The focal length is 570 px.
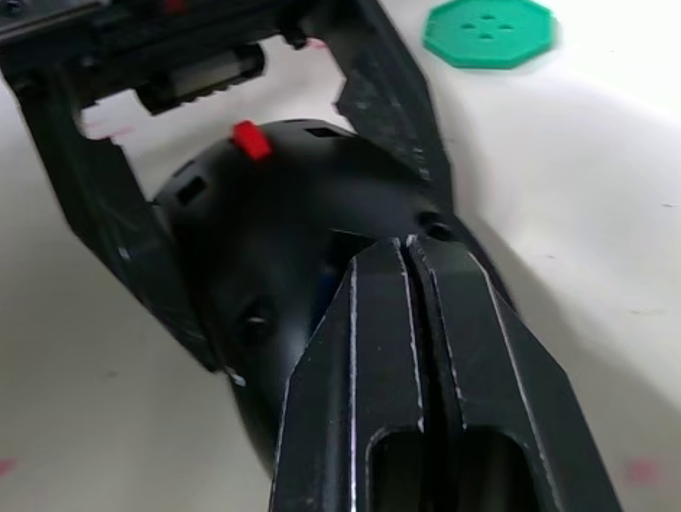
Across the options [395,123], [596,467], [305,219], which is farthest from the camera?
[395,123]

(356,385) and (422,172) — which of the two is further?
(422,172)

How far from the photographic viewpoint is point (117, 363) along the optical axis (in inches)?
5.28

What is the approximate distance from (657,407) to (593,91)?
10.4 cm

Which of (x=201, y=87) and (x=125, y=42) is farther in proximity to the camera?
(x=201, y=87)

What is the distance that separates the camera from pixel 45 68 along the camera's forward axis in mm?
120

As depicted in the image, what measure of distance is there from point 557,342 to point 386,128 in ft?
0.210

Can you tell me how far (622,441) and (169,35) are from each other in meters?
0.131

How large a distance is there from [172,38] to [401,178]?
0.214 feet

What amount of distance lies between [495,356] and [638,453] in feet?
0.199

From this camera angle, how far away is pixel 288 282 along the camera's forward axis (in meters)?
0.110

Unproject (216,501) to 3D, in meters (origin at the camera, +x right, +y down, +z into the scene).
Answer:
(-0.024, 0.047, 0.111)

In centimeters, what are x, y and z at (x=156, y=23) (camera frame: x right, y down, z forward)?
(-4.2, -5.3, 12.7)

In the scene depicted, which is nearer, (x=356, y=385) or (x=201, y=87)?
(x=356, y=385)

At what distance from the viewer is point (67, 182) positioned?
0.392ft

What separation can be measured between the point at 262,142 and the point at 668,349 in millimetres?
99

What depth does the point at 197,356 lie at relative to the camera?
0.389 ft

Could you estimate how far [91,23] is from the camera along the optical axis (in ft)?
0.389

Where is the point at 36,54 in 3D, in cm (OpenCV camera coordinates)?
(-6.4, -4.2, 11.7)

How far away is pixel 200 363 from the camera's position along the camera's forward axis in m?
0.120

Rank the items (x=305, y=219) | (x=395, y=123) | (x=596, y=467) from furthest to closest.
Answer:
(x=395, y=123) > (x=305, y=219) > (x=596, y=467)

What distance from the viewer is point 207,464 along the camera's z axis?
116 mm

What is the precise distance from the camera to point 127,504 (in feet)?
0.372
